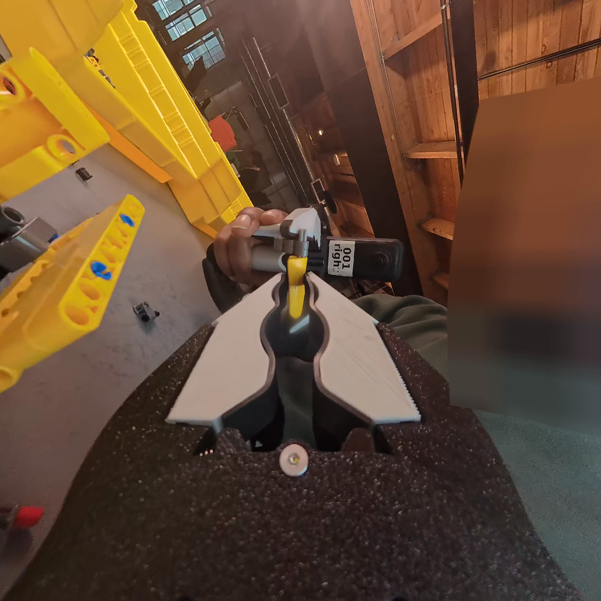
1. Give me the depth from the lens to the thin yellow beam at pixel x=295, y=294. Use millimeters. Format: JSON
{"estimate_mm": 144}
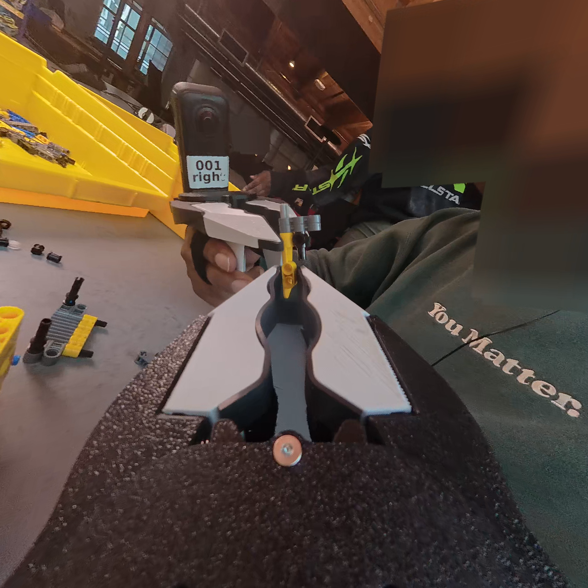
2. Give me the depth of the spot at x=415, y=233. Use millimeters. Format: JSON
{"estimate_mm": 334}
